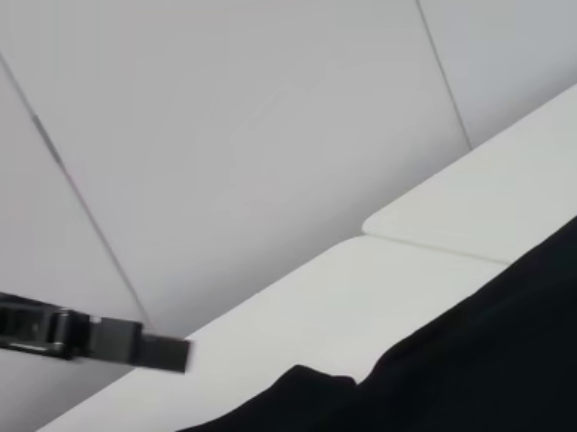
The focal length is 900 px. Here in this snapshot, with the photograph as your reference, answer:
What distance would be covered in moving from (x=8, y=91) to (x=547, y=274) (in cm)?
45.8

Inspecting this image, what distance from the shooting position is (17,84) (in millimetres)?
767

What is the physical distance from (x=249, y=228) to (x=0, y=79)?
0.254 meters

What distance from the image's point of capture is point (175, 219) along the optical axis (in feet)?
2.732

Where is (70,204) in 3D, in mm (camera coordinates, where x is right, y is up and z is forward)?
(-187, 9, 794)

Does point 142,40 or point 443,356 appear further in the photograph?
point 142,40

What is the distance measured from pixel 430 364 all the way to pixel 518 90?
502 millimetres

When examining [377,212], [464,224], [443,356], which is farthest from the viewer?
[377,212]

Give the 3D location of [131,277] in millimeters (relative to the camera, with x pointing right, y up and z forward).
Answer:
(-141, -56, 821)

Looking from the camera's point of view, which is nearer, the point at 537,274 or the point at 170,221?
the point at 537,274

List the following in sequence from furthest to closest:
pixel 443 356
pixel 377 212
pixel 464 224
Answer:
1. pixel 377 212
2. pixel 464 224
3. pixel 443 356

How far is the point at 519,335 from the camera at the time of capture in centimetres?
54.8

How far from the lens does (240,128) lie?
2.785 feet

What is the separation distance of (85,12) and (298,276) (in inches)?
11.39

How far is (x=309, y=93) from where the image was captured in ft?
2.866

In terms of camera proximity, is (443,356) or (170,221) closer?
(443,356)

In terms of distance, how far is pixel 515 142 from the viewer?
0.894 metres

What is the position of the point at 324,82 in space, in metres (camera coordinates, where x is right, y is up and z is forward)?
(0.035, 0.129, 0.879)

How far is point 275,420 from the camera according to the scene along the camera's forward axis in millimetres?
585

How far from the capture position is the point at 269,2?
2.770 ft

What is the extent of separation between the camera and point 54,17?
0.770 m

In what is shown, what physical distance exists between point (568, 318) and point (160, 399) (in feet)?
1.052

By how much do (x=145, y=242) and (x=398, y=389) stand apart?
34.7 cm
